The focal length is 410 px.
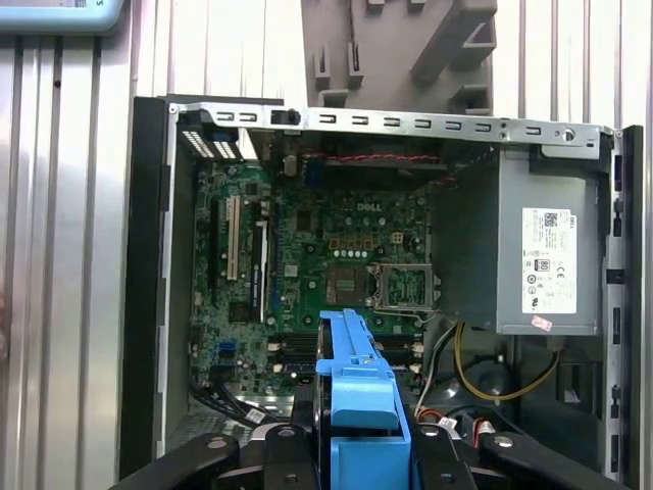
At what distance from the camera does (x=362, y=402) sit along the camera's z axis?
113 millimetres

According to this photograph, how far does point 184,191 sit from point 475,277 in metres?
0.27

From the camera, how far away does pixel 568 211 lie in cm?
30.0

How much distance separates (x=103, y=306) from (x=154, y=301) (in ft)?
0.69

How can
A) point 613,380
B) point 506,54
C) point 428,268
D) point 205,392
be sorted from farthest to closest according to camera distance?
point 506,54
point 428,268
point 205,392
point 613,380

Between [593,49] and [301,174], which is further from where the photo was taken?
[593,49]

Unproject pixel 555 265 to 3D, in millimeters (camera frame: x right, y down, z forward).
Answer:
(172, 12, 298)

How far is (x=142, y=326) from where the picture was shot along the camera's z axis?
26.1cm

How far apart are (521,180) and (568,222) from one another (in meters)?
0.05

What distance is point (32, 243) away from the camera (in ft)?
1.40

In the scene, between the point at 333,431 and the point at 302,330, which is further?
the point at 302,330

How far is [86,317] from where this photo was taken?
42.7cm

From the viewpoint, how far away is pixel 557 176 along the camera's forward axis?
301mm

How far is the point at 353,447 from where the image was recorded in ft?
0.35

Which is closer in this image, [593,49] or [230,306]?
[230,306]

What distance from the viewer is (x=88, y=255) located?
0.43m

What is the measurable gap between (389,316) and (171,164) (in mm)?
267

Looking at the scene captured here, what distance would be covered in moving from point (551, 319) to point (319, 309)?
0.21 metres

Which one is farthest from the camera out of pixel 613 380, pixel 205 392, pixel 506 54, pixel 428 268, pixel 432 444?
pixel 506 54

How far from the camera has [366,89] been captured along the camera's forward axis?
446mm

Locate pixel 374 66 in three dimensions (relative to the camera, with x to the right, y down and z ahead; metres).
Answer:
(0.057, -0.203, 0.448)

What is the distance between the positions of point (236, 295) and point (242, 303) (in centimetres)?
1.1

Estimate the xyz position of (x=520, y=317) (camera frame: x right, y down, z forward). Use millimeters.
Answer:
(144, 50, 295)
